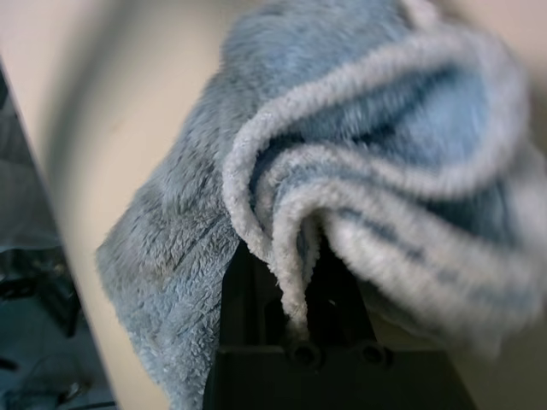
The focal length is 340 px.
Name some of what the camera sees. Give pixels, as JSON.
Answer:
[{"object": "rag", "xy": [342, 154]}]

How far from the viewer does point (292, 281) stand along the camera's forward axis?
8.8 cm

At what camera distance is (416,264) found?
8.7 centimetres

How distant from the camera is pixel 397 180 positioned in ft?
0.29

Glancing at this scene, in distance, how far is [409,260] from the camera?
87 millimetres

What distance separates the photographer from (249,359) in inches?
2.61

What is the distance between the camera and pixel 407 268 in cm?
8.7
